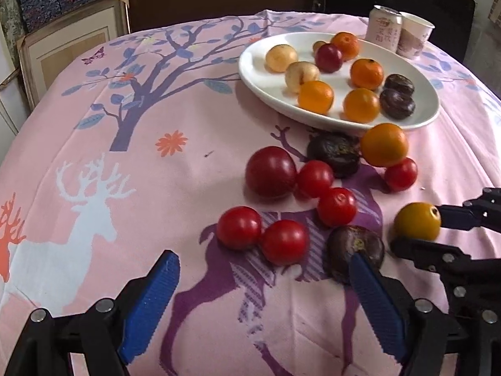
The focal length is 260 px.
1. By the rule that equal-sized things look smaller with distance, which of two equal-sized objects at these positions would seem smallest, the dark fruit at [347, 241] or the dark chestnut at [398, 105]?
The dark chestnut
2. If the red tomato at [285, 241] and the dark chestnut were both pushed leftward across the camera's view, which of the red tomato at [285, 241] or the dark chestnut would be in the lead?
The red tomato
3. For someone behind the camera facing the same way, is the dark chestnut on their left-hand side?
No
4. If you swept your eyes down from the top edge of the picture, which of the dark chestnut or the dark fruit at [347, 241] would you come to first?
The dark chestnut
